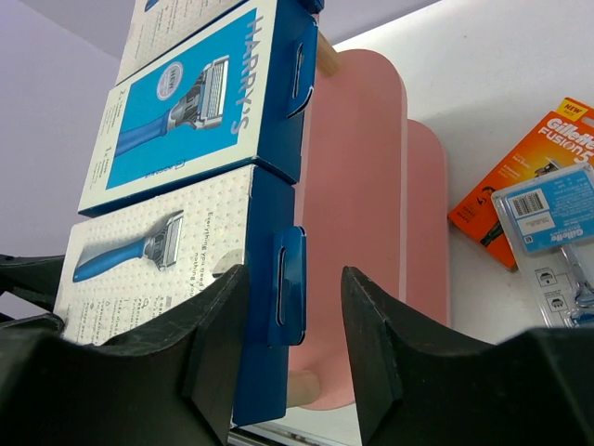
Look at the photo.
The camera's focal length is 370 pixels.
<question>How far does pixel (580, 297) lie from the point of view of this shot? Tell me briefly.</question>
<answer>The camera sees pixel (580, 297) at a depth of 0.379 m.</answer>
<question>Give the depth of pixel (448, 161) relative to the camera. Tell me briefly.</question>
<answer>In camera coordinates, pixel (448, 161) has a depth of 0.523 m.</answer>
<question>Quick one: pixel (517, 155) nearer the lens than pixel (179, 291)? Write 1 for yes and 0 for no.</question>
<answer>0</answer>
